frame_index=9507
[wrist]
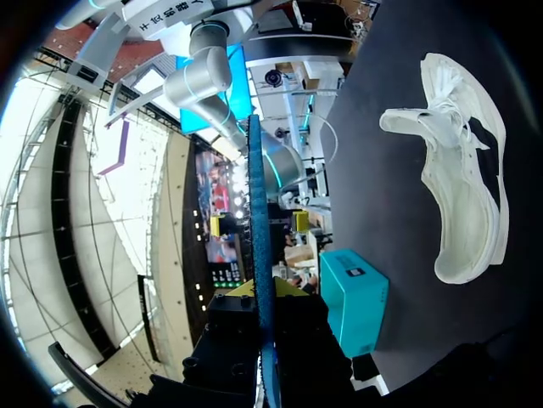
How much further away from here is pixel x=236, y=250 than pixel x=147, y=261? Approximately 7.5 ft.
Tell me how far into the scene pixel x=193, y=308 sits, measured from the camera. Approximately 17.8 ft.
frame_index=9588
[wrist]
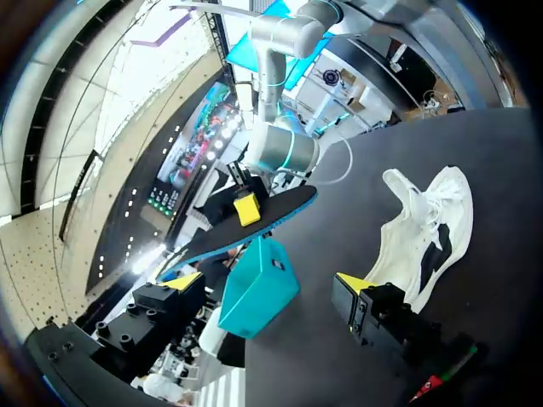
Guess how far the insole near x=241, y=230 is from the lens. Approximately 0.6 ft.
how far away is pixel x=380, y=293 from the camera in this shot Approximately 0.2 ft.
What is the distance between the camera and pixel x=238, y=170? Approximately 0.9 ft.
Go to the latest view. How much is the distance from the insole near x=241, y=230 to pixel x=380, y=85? Approximately 7.0 ft.
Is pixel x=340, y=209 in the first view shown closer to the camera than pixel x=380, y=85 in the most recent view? Yes.
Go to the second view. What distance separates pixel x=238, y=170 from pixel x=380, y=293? Approximately 0.8 ft.
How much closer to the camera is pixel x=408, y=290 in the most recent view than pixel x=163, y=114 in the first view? 13.3 ft.
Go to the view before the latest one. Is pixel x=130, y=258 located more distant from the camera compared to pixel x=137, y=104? Yes.
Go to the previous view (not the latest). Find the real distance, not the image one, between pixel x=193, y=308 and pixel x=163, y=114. Approximately 21.7 ft.
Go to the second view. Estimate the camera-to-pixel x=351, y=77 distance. Approximately 7.1 ft.
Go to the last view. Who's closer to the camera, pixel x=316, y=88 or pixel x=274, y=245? Pixel x=274, y=245.
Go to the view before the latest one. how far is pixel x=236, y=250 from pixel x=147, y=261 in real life Approximately 10.9 ft.
